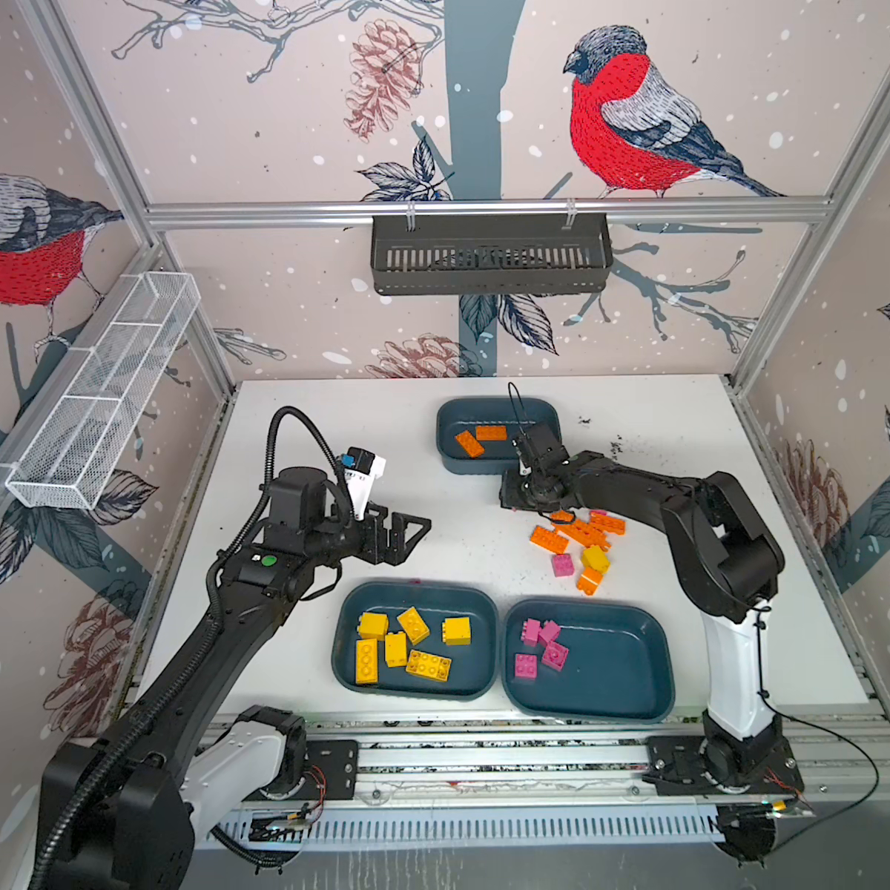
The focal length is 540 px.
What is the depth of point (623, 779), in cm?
73.8
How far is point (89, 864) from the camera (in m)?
0.40
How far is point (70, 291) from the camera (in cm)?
81.6
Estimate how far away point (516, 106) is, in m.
0.88
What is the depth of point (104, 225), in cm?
89.2
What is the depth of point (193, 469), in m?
1.16
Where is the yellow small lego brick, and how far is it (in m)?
(596, 558), 0.938 m
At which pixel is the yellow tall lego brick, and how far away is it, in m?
(396, 643), 0.839 m
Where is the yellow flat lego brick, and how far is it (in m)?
(410, 621), 0.877 m
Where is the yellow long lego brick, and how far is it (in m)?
(366, 650), 0.852 m
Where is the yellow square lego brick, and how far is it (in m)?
(456, 630), 0.853 m
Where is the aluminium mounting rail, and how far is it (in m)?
(474, 770), 0.753 m
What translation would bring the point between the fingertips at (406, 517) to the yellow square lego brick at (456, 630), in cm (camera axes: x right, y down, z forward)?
7.4, 18.8, 5.3
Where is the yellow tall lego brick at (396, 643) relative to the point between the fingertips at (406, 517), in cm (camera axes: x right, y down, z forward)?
-2.0, 20.3, 3.9
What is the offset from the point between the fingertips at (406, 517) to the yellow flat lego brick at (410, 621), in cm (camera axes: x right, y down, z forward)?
-0.1, 18.2, 7.7
